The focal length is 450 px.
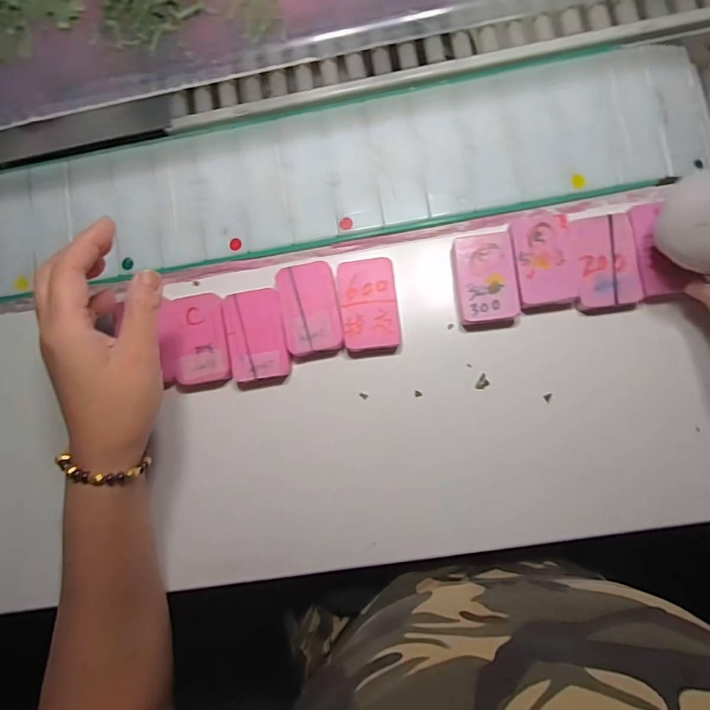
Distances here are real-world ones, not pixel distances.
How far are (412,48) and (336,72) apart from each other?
70 millimetres

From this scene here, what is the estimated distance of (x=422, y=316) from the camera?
14.42 inches

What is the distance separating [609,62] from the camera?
365mm

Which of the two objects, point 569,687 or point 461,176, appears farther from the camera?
point 461,176

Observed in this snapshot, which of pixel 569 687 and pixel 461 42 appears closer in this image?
pixel 569 687

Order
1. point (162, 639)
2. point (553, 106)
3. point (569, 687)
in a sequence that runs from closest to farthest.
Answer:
point (569, 687) → point (162, 639) → point (553, 106)

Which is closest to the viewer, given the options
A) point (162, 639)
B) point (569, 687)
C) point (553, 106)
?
point (569, 687)

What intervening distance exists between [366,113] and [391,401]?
24.4 centimetres

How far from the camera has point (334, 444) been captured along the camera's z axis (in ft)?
1.191

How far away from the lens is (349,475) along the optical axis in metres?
0.362

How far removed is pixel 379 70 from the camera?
0.394m

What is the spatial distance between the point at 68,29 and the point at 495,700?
0.471 m

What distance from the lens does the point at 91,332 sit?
0.262 metres

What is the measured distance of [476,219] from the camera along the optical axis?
37.0 centimetres

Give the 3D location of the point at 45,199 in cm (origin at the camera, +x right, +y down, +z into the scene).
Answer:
(-27.5, -13.9, 39.9)

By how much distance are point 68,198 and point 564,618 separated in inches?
19.33

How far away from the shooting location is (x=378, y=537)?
1.163 feet

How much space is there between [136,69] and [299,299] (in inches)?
7.44

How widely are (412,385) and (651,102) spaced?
29.7 centimetres

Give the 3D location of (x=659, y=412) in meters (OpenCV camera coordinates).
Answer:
(0.234, 0.044, 0.343)

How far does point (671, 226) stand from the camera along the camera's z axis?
290 mm

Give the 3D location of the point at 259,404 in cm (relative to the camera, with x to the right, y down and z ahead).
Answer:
(-7.9, 4.1, 37.1)
